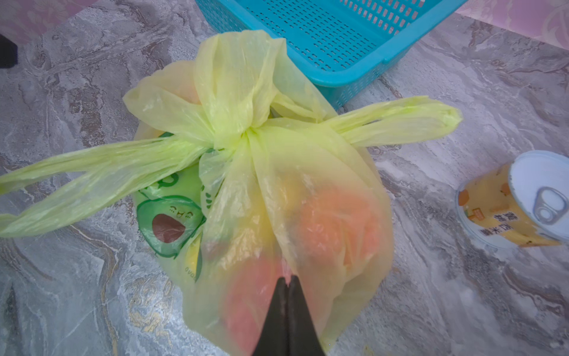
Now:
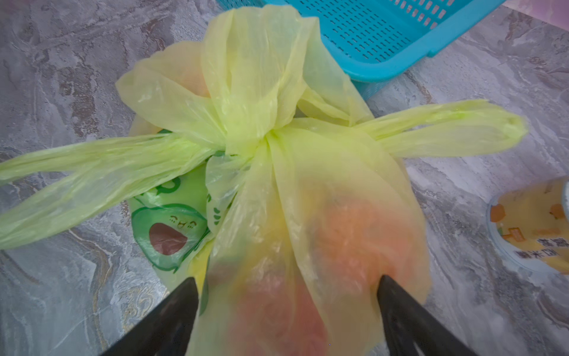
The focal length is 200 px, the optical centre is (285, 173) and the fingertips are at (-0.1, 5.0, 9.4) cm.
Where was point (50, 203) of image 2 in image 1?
[70, 195]
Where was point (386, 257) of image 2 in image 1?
[347, 223]
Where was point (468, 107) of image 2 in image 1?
[415, 103]
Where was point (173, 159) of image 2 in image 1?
[172, 157]
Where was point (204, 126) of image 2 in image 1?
[196, 128]
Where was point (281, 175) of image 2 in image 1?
[258, 162]
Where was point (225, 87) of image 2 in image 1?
[212, 95]
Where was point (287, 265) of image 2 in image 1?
[265, 233]
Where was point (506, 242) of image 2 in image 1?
[472, 222]
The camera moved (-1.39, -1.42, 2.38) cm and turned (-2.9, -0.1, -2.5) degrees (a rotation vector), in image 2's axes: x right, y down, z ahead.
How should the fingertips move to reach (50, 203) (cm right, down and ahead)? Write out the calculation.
Match in image 1: (70, 195)
Lens distortion: small
With the camera's turn undone = (70, 195) rotated by (2.9, 0.1, 2.5) degrees = (71, 175)
Disparity in y = 175 - 203 = -28 px
Pixels from centre = 175 - 173 = 2 px
Depth = (focal length * move down - pixels from centre * move ahead) / disparity = (200 * (-1.42) - 2 * 2.38) / (-28) = (-284 - 4.76) / (-28) = -288.76 / (-28) = 10.3 cm
Right of the camera ~ -12.2 cm
Down from the camera ~ 1.4 cm
From the fingertips = (right, down, depth) - fingertips = (-12.2, 1.4, 10.3) - (-0.1, 5.0, 9.4) = (-12.1, -3.6, 0.9) cm
Between the fingers? no
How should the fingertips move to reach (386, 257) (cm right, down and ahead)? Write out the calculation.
Match in image 1: (347, 223)
Lens distortion: small
With the camera's turn undone = (347, 223) rotated by (2.9, 0.1, 2.5) degrees = (345, 215)
Disparity in y = 215 - 257 = -42 px
Pixels from centre = 215 - 173 = 42 px
Depth = (focal length * move down - pixels from centre * move ahead) / disparity = (200 * (-1.42) - 42 * 2.38) / (-42) = (-284 - 99.96) / (-42) = -383.96 / (-42) = 9.1 cm
Right of the camera ~ 4.6 cm
Down from the camera ~ 3.6 cm
From the fingertips = (right, down, depth) - fingertips = (4.6, 3.6, 9.1) - (-0.1, 5.0, 9.4) = (4.7, -1.4, -0.3) cm
Between the fingers? maybe
